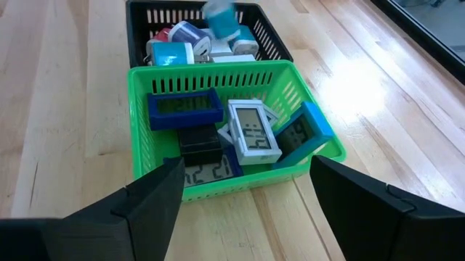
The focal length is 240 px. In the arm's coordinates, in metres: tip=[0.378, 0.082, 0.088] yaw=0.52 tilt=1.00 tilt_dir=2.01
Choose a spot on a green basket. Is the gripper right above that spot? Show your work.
Green basket: pixel (219, 146)
Going straight down, the gripper lands at: (229, 226)
Gap right in the picture ≈ -0.013 m
Gap up in the picture ≈ 0.054 m
Picture right, in the arm's axes = (cos(yaw), sin(yaw)) = (cos(0.52), sin(0.52)) = (0.868, 0.497)
Picture up, in the arm's axes = (-sin(yaw), cos(yaw)) = (-0.497, 0.868)
Move = gap right · picture right + gap up · picture up = -0.013 · (0.868, 0.497) + 0.054 · (-0.497, 0.868) = (-0.038, 0.040) m
Goal = tip + move = (0.378, 0.082) + (-0.038, 0.040) = (0.340, 0.122) m
Length of the move = √((-0.038)² + 0.040²) = 0.055 m
Lined up (within 0.02 m)? 0.055 ≥ 0.02, so no
